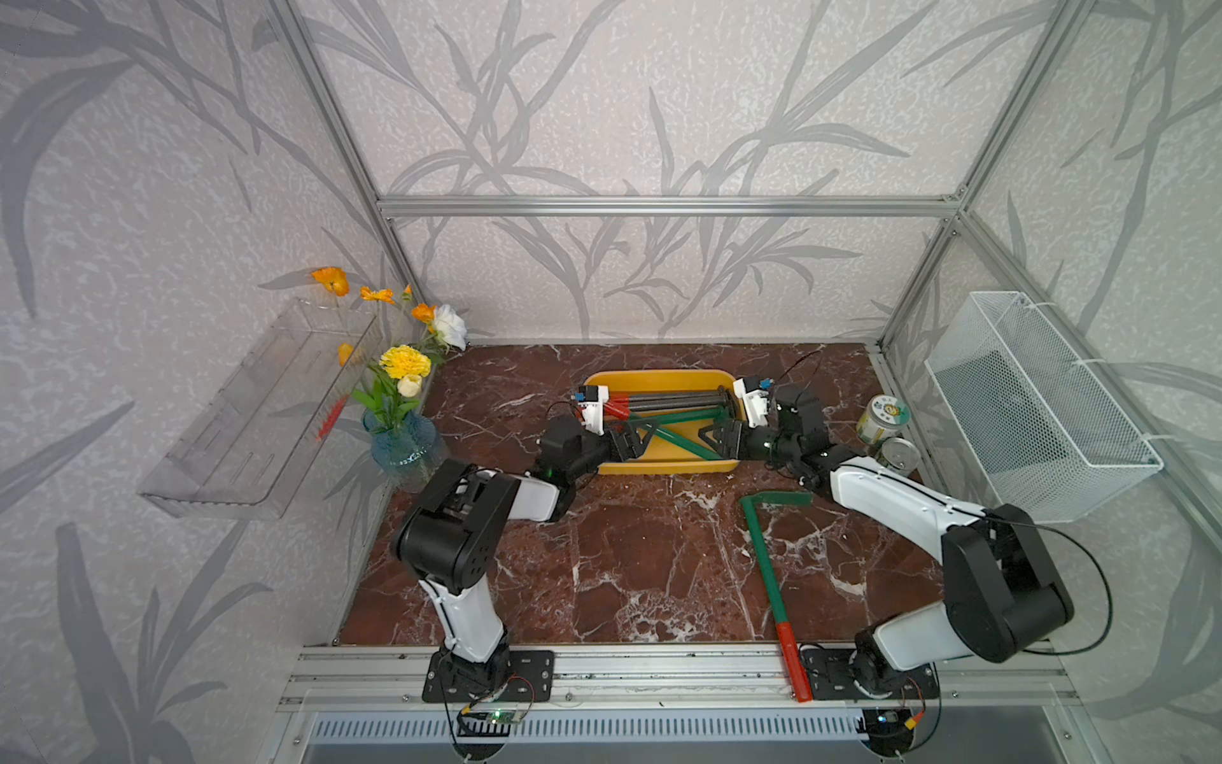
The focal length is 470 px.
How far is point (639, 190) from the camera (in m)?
0.960
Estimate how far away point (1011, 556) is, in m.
0.483
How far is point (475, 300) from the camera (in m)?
1.170
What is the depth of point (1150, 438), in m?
0.599
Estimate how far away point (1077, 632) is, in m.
0.731
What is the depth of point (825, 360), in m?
1.206
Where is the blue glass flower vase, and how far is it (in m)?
(402, 445), 0.891 m
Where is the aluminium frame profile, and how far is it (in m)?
(391, 207), 0.950 m
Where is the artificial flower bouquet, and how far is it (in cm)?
(407, 360), 77.2 cm
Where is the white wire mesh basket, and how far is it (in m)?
(1067, 461), 0.608 m
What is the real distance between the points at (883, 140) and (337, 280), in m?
1.041
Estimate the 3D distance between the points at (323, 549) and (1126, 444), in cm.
125.2
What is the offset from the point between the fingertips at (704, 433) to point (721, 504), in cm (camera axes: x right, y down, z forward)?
4.4, 15.2, 8.1
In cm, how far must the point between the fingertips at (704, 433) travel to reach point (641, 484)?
20.1
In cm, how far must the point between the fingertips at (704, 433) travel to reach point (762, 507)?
21.1
